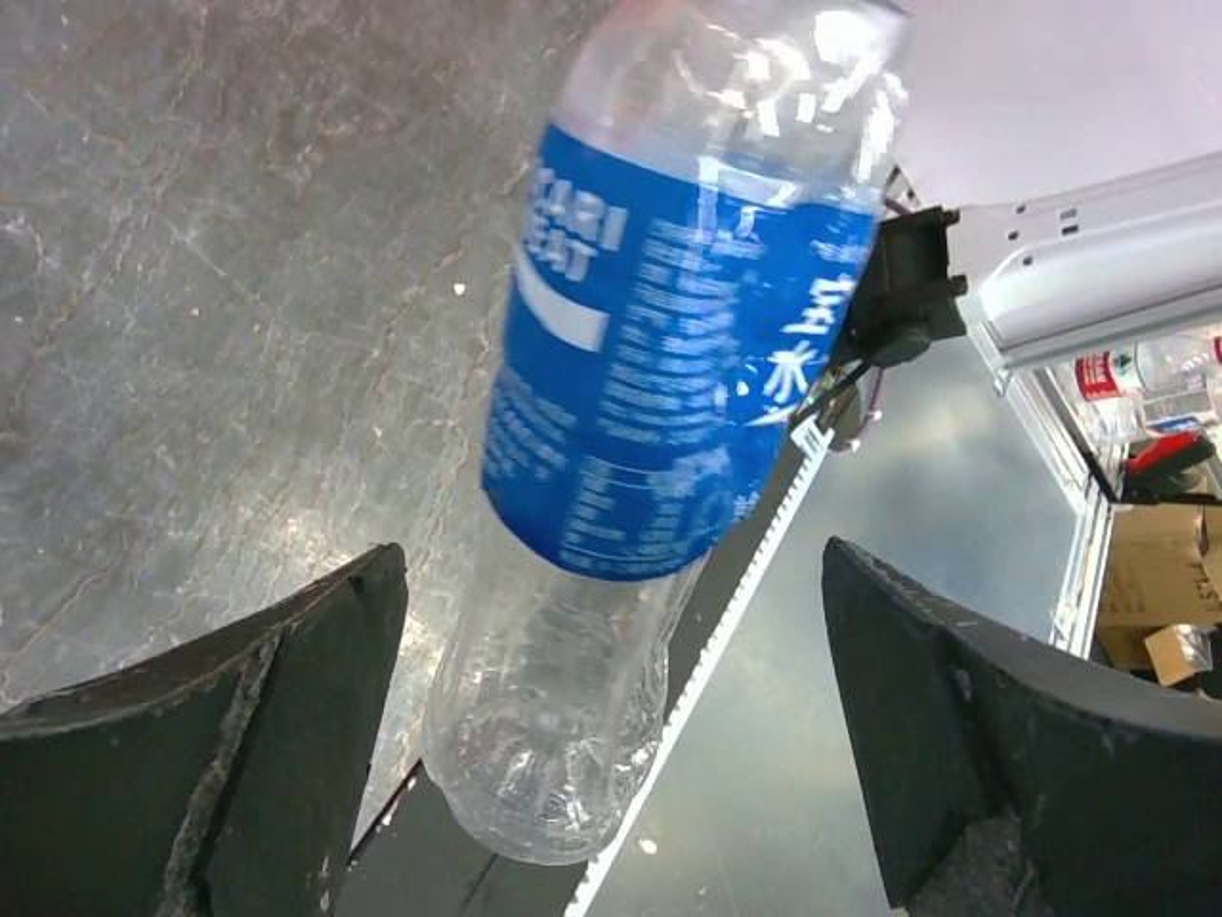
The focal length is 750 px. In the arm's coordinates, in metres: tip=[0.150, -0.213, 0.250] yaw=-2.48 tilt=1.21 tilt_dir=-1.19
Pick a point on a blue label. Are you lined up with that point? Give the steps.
Blue label: pixel (676, 306)
Spot straight below the gripper: (612, 559)
Offset right in the picture ≈ -0.022 m, ignoring height (the point only appears right of the landing spot because of the viewpoint)
Offset up in the picture ≈ 0.029 m
Picture right, in the arm's axes = (cos(yaw), sin(yaw)) = (cos(-2.48), sin(-2.48)) = (-0.789, -0.614)
Picture up, in the arm's axes = (-sin(yaw), cos(yaw)) = (0.614, -0.789)
Move = offset right × picture right + offset up × picture up = -0.022 × (-0.789, -0.614) + 0.029 × (0.614, -0.789) = (0.035, -0.009) m
Goal = tip + move = (0.150, -0.213) + (0.035, -0.009) = (0.185, -0.222) m
Length of the move = √(0.035² + (-0.009)²) = 0.036 m
Lined up (within 0.02 m)? 0.036 ≥ 0.02, so no
